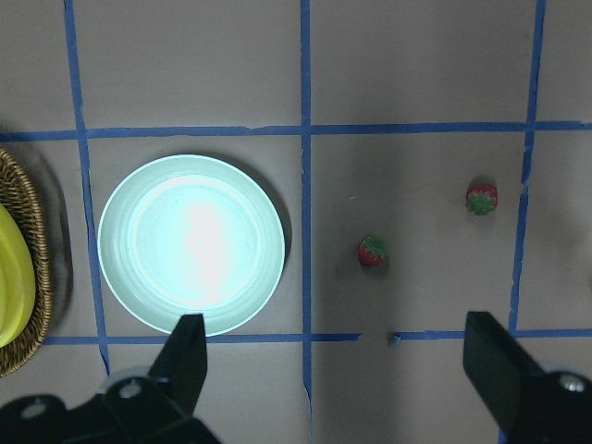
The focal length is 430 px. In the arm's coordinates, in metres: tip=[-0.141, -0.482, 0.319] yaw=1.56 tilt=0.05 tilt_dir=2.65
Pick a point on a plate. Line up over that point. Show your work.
Plate: at (190, 238)
Where the gripper would land: (313, 208)
Error right in the image ≈ -0.136 m
Error up in the image ≈ -0.029 m
Image right, in the arm's axes = (cos(yaw), sin(yaw)) = (cos(1.56), sin(1.56)) = (0.011, 1.000)
Image up, in the arm's axes = (-sin(yaw), cos(yaw)) = (-1.000, 0.011)
Move = error right · image right + error up · image up = -0.136 · (0.011, 1.000) + (-0.029) · (-1.000, 0.011) = (0.028, -0.136) m
New position = tip + move = (-0.141, -0.482) + (0.028, -0.136) = (-0.113, -0.618) m
Distance to move = √(0.028² + (-0.136)²) = 0.139 m
Lined up to begin with (within 0.02 m)? 0.139 ≥ 0.02, so no
